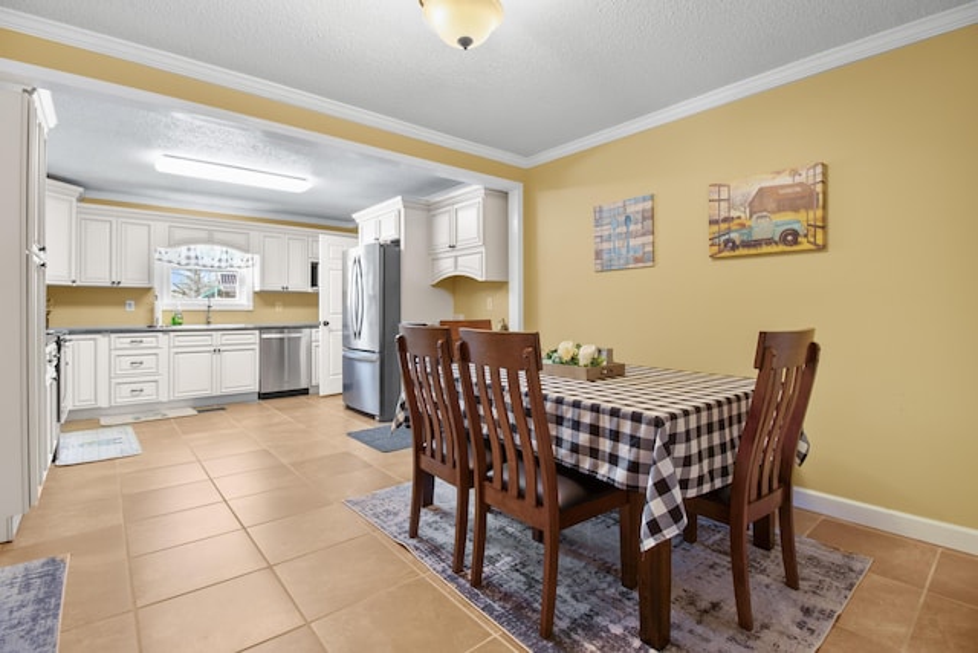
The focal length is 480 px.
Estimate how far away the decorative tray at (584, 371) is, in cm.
223.2
